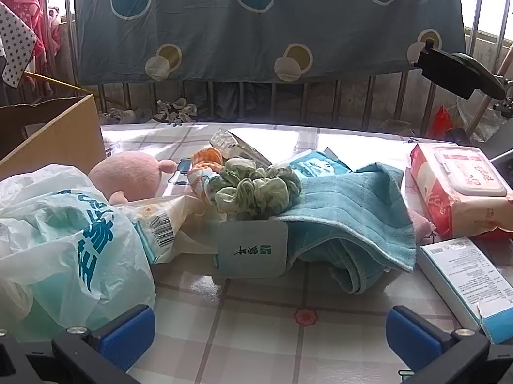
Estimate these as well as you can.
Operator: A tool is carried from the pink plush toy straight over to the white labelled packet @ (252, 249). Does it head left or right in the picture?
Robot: right
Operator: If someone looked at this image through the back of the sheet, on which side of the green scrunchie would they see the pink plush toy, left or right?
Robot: right
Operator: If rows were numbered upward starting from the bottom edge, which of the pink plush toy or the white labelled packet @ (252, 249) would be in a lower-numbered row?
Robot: the white labelled packet
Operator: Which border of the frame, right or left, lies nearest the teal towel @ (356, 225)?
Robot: right
